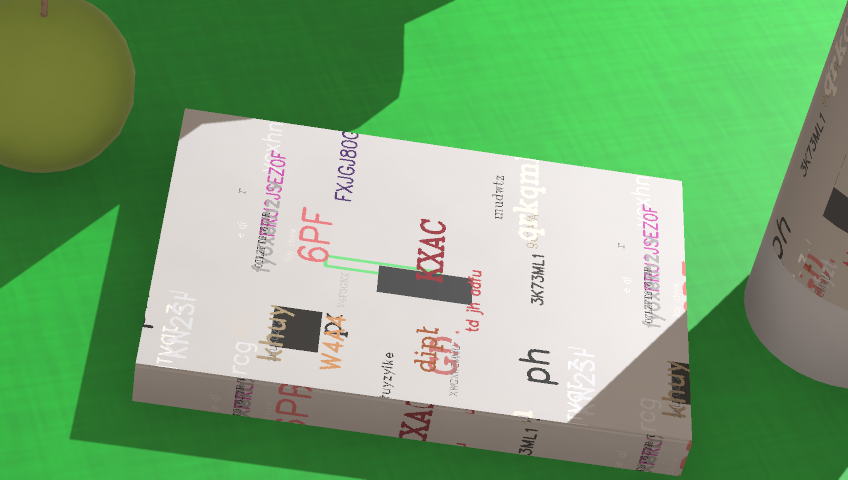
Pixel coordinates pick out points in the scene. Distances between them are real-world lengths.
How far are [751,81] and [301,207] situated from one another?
232mm

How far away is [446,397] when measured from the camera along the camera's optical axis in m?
0.811

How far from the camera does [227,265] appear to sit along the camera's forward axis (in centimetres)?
84.1

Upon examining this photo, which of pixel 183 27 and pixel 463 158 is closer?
pixel 463 158

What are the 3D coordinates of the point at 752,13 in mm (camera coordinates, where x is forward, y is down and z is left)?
(1025, -101, -147)

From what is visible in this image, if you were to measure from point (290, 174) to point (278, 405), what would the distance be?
0.108m

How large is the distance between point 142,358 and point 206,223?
7.2 centimetres

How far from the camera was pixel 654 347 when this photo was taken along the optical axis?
2.767ft

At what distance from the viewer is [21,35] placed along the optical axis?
84.5 centimetres

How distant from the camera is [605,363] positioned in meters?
0.834

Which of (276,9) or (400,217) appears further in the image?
(276,9)

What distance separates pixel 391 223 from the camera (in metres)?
0.869

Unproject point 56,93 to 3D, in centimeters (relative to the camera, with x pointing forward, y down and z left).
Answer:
(84.3, -5.4, 13.5)

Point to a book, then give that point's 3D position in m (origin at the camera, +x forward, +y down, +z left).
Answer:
(421,294), at (0.845, 0.020, 0.001)

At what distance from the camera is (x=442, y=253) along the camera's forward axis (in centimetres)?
86.2

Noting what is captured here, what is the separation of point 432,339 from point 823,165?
0.503 feet

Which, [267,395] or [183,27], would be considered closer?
[267,395]

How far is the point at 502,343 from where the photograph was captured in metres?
0.834
